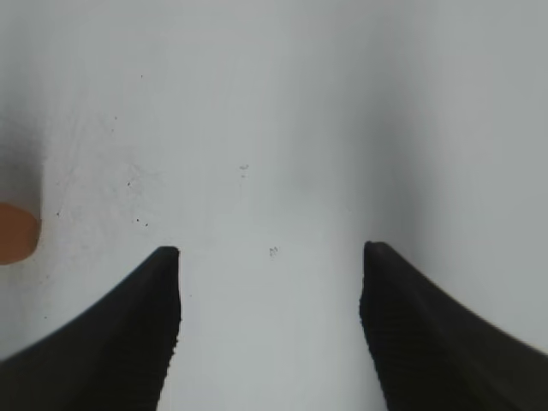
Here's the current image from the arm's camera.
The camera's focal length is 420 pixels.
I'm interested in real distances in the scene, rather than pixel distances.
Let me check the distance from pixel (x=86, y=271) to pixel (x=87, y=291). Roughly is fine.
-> 2 cm
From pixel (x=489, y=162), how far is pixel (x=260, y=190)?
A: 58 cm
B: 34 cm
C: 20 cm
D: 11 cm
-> C
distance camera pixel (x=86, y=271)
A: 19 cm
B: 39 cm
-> B
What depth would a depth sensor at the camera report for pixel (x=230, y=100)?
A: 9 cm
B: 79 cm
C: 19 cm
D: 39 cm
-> D
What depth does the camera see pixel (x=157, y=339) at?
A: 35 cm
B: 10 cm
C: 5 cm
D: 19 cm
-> B
